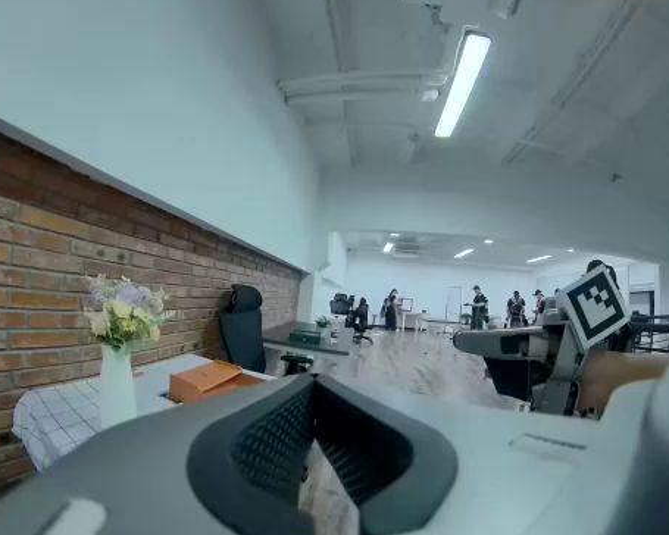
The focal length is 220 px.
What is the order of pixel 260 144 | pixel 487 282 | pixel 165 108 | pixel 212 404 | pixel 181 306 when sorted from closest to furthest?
pixel 212 404 → pixel 165 108 → pixel 181 306 → pixel 260 144 → pixel 487 282

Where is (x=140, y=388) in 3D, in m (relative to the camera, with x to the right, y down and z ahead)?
(-0.645, 0.420, 0.532)

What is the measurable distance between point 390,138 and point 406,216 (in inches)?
43.98

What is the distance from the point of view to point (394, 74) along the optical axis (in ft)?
4.339

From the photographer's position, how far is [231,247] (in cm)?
136.0

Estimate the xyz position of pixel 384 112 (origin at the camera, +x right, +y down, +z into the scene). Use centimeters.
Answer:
(57.7, -169.3, 212.7)

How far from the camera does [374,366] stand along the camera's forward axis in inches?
143.29

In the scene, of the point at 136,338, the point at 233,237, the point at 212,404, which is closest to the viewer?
the point at 212,404

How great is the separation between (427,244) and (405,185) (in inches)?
119.45

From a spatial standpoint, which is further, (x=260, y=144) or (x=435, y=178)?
(x=435, y=178)

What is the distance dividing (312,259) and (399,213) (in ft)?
4.654

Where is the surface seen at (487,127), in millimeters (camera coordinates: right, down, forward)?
(1896, -1685, 2178)

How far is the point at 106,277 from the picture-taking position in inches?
21.46

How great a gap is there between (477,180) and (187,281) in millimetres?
3864

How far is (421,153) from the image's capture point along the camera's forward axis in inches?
124.01

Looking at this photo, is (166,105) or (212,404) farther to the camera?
(166,105)

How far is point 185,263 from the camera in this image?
96.0 cm

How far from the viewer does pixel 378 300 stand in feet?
20.148

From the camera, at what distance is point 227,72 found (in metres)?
0.856

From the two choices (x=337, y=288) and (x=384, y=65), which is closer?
(x=384, y=65)

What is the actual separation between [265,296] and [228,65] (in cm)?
174.7

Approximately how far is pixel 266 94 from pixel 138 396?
6.211ft

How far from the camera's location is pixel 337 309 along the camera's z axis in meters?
5.333
